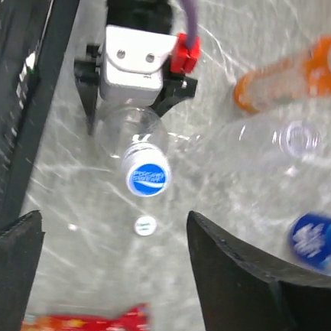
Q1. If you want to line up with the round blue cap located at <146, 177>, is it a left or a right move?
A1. right

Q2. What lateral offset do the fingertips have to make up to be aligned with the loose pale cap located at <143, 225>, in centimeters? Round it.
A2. right by 3 centimeters

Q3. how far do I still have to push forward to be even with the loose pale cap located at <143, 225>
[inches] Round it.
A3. about 6 inches

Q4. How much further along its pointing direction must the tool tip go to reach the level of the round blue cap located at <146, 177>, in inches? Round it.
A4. about 2 inches

